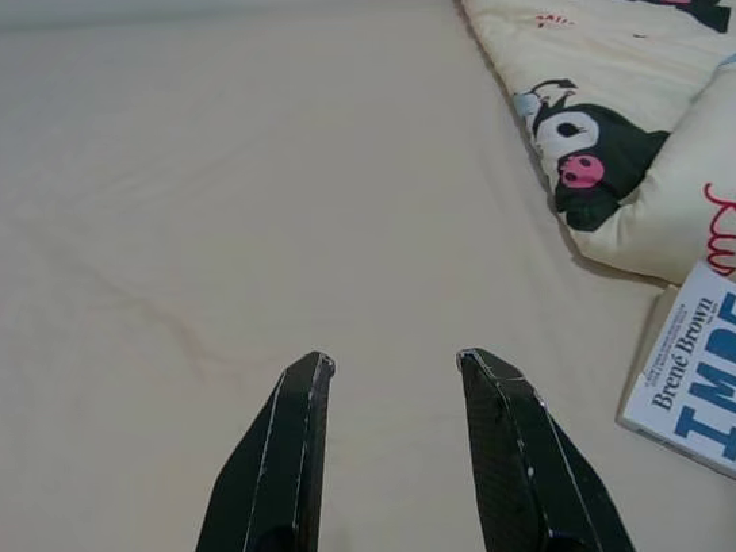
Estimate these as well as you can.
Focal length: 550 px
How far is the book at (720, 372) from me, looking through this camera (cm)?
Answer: 43.4
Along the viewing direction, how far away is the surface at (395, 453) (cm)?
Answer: 42.6
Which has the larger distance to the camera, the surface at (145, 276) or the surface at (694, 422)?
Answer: surface at (145, 276)
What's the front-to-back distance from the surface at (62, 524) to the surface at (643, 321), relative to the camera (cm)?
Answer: 9.8
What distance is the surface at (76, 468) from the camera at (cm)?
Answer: 42.4
